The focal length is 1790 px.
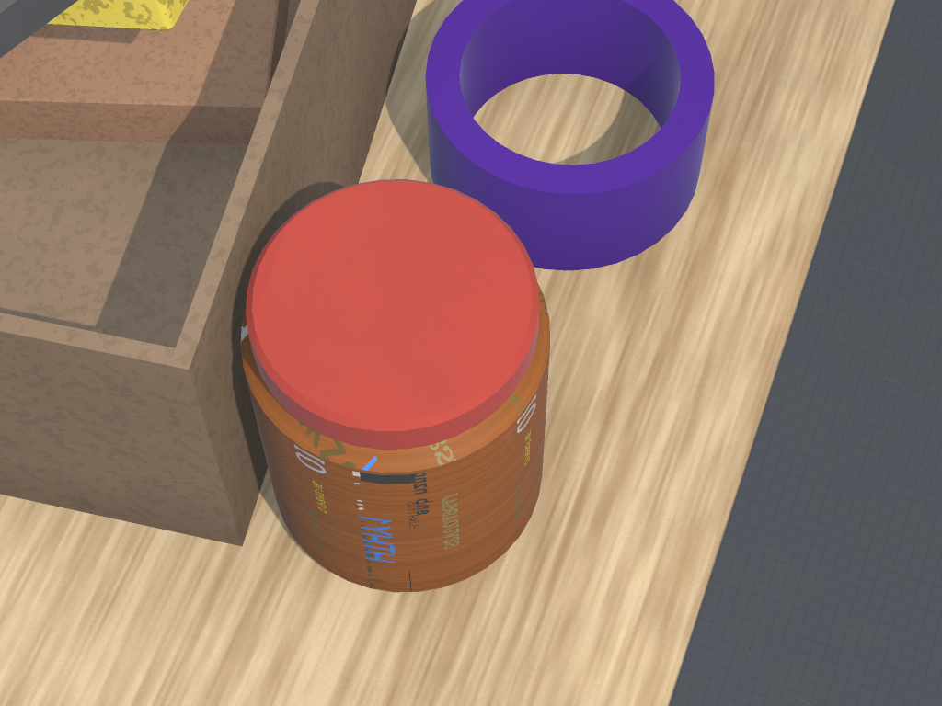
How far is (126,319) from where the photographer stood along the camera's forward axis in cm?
62.3

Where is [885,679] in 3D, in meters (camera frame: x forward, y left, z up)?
(1.436, -0.332, -0.262)

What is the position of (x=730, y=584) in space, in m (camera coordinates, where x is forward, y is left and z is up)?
(1.477, -0.214, -0.190)

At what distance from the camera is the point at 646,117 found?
66.8 cm

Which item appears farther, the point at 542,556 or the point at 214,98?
the point at 214,98

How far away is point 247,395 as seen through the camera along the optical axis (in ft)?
1.809

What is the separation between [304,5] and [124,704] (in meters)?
0.223

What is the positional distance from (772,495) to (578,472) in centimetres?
94.9

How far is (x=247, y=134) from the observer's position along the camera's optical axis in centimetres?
65.3

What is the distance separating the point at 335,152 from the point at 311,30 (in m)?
0.072

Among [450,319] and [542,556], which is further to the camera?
[542,556]

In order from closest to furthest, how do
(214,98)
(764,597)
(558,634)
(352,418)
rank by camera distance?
(352,418) → (558,634) → (214,98) → (764,597)

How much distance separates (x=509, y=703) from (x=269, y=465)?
0.105m

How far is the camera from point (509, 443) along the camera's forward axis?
509mm

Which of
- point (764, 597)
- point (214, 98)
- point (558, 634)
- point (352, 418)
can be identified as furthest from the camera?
point (764, 597)

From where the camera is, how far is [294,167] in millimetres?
553

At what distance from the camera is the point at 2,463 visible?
57.0 cm

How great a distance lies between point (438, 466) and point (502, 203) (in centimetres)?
14.3

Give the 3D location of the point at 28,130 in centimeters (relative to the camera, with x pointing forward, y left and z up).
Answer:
(65.6, 16.2, 8.2)

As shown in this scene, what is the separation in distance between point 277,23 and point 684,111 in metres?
0.158

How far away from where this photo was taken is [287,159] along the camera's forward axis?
1.777 feet

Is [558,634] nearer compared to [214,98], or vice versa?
[558,634]

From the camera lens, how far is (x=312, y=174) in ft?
1.897
